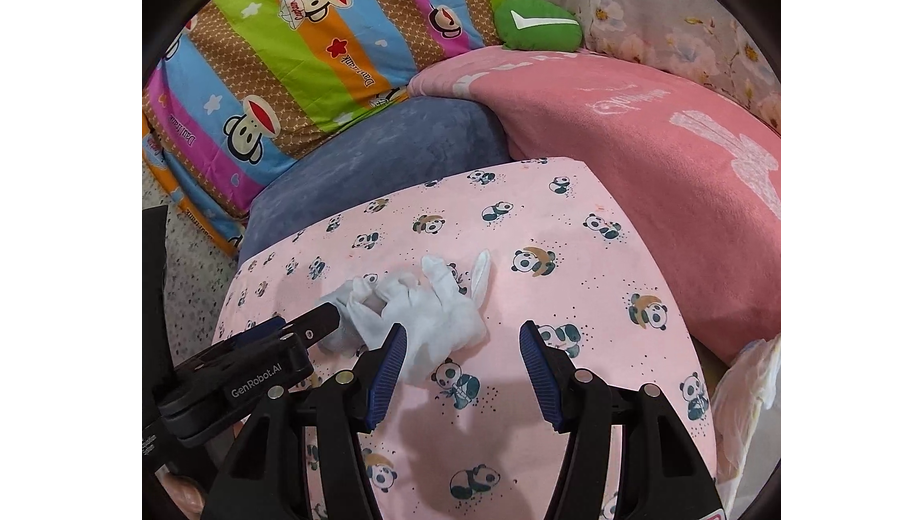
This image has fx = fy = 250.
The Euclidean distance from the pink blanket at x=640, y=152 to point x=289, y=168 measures 90.4 cm.
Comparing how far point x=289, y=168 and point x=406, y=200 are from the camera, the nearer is point x=406, y=200.
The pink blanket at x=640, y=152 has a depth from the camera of 22.0 cm.
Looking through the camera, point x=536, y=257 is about 19.5 cm away.
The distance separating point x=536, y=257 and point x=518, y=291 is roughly 3.5 cm.
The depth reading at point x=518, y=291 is 18.2 cm.
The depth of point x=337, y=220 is 31.3 cm.
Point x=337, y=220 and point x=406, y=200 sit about 11.2 cm from each other.
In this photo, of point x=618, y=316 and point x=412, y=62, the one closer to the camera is point x=618, y=316.
